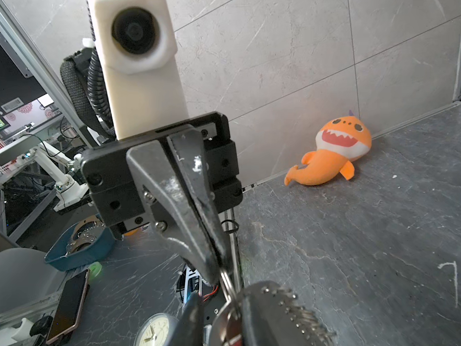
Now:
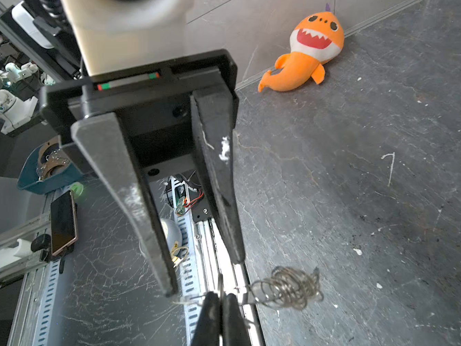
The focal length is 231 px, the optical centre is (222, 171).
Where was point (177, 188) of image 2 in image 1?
[191, 280]
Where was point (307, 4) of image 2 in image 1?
[331, 112]
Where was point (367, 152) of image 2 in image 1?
[416, 258]
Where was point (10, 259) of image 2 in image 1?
[7, 342]
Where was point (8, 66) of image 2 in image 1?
[76, 156]
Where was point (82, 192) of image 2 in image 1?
[98, 273]
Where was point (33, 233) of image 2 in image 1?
[39, 314]
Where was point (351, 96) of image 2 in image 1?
[387, 193]
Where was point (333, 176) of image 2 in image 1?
[375, 285]
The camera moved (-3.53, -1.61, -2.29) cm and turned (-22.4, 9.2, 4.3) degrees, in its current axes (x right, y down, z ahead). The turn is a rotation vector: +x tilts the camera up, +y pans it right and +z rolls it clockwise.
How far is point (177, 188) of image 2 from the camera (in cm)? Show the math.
In image 1: (191, 280)
Lens distortion: small, but non-square pixels can throw off triangulation
Depth by eye: about 58.0 cm
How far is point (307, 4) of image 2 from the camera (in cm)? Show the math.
In image 1: (331, 112)
Lens distortion: small, but non-square pixels can throw off triangulation
Depth by eye: about 62.5 cm
